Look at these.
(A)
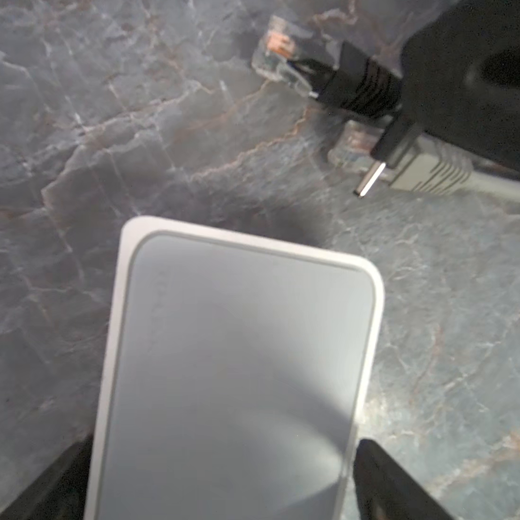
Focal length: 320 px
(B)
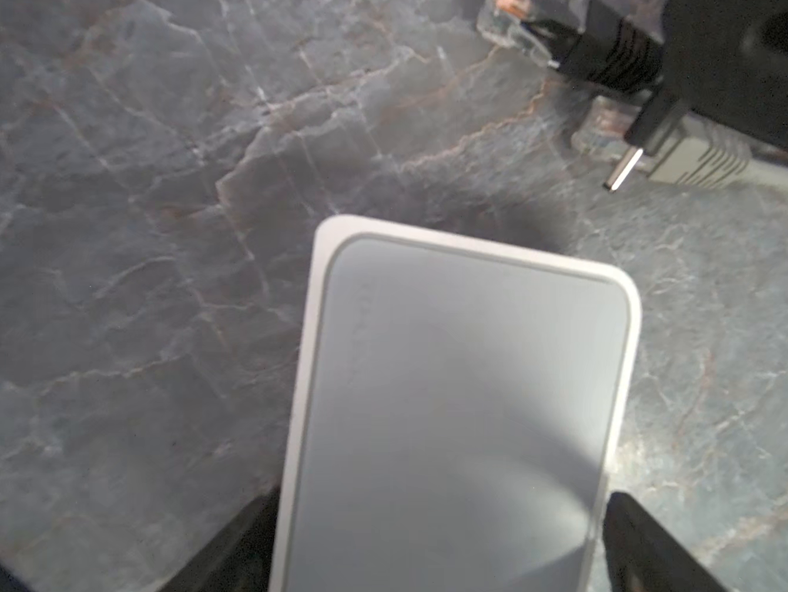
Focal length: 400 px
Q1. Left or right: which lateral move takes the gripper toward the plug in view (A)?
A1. Right.

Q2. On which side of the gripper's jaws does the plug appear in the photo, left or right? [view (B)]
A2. Right.

